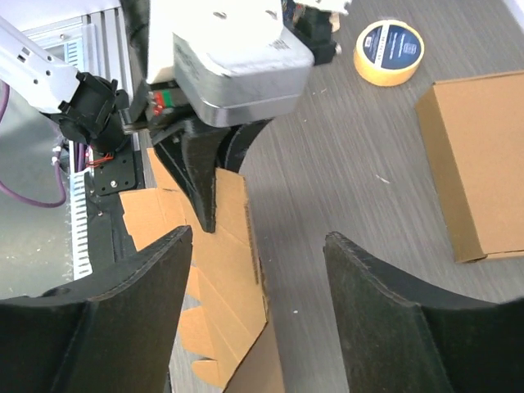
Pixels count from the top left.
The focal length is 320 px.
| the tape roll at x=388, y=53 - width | 109 millimeters |
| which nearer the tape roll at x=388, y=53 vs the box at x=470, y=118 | the box |
